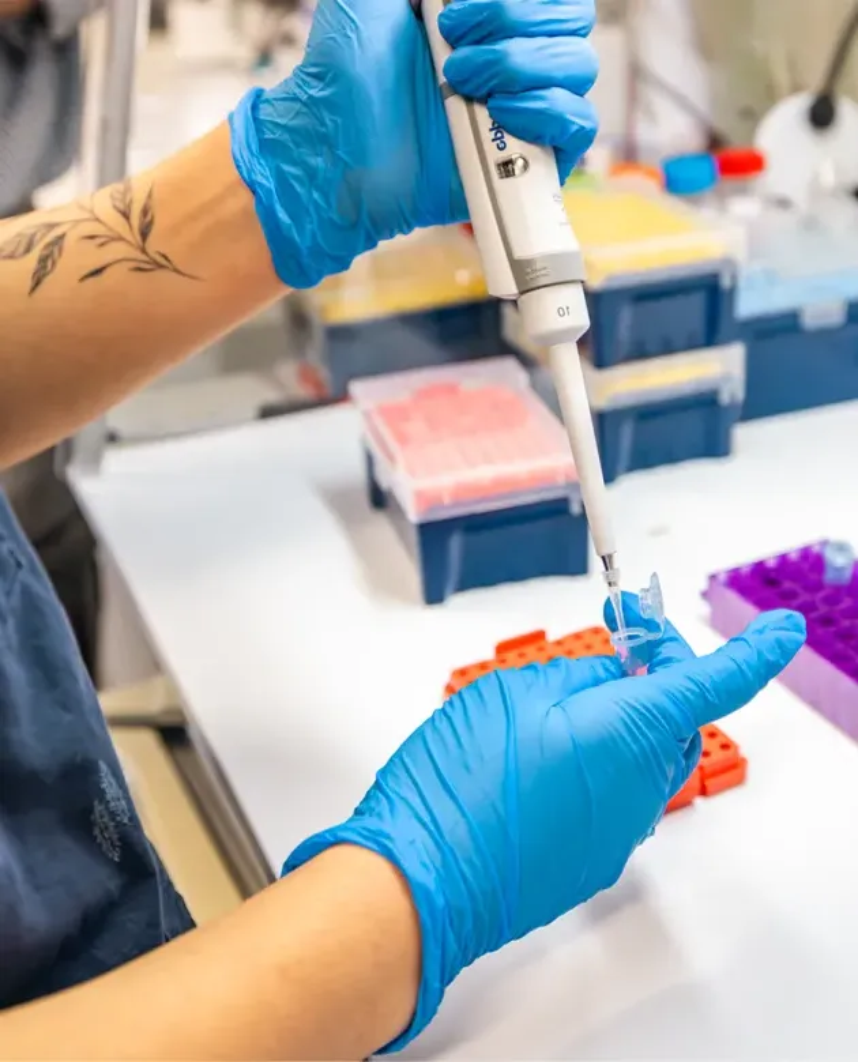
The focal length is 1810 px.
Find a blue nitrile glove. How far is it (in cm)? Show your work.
Position in the image: (545, 787)
Edge pixels: (283, 869), (786, 612)
Size in pixels = sqrt((786 - 283)^2 + (869 - 612)^2) = 565 px
Real size ≈ 18.8 cm
Distance from the camera = focal length * real size / size in pixels = 1810 * 18.8 / 565 = 60.2 cm
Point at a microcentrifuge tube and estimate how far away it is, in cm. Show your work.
Position in the image: (643, 632)
Edge pixels: (625, 673), (657, 576)
Size in pixels = sqrt((657 - 625)^2 + (673 - 576)^2) = 102 px
Real size ≈ 3.7 cm
Distance from the camera = focal length * real size / size in pixels = 1810 * 3.7 / 102 = 65.7 cm
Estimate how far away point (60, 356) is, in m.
0.718
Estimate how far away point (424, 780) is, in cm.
60.0
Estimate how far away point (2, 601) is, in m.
0.668
